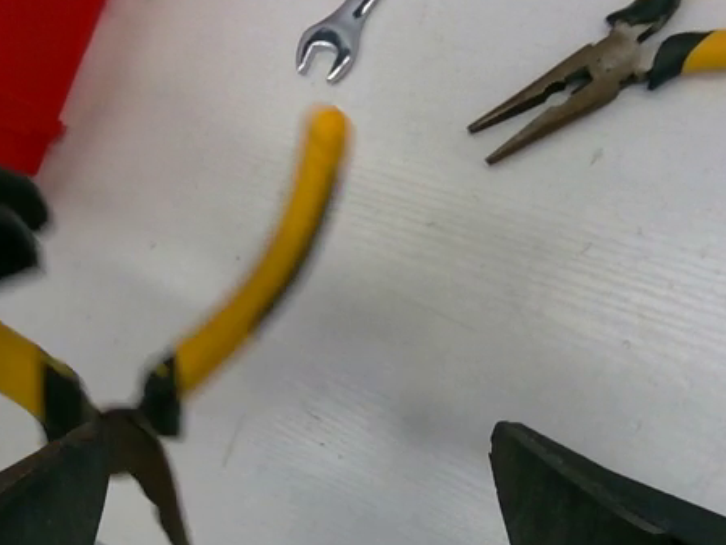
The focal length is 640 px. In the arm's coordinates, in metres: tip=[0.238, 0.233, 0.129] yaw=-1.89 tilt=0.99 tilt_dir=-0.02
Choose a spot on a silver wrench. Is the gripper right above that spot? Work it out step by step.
Silver wrench: pixel (337, 34)
Spot straight below the gripper: (433, 421)
Gap right in the picture ≈ -0.040 m
Gap up in the picture ≈ 0.183 m
Picture right, in the arm's axes = (cos(yaw), sin(yaw)) = (cos(-1.89), sin(-1.89)) = (-0.314, -0.949)
Picture up, in the arm's axes = (-sin(yaw), cos(yaw)) = (0.949, -0.314)
Move = gap right * picture right + gap up * picture up = -0.040 * (-0.314, -0.949) + 0.183 * (0.949, -0.314) = (0.186, -0.020) m
New position = tip + move = (0.238, 0.233) + (0.186, -0.020) = (0.424, 0.213) m
Length of the move = sqrt(0.186^2 + (-0.020)^2) = 0.187 m
Lined up (within 0.02 m)? 0.187 >= 0.02, so no
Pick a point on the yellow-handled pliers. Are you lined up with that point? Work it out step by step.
Yellow-handled pliers: pixel (613, 63)
Spot straight below the gripper: (433, 421)
Gap right in the picture ≈ 0.077 m
Gap up in the picture ≈ 0.140 m
Picture right, in the arm's axes = (cos(yaw), sin(yaw)) = (cos(-1.89), sin(-1.89)) = (-0.314, -0.949)
Picture up, in the arm's axes = (-sin(yaw), cos(yaw)) = (0.949, -0.314)
Move = gap right * picture right + gap up * picture up = 0.077 * (-0.314, -0.949) + 0.140 * (0.949, -0.314) = (0.109, -0.117) m
New position = tip + move = (0.238, 0.233) + (0.109, -0.117) = (0.347, 0.116) m
Length of the move = sqrt(0.109^2 + (-0.117)^2) = 0.160 m
Lined up (within 0.02 m)? 0.160 >= 0.02, so no
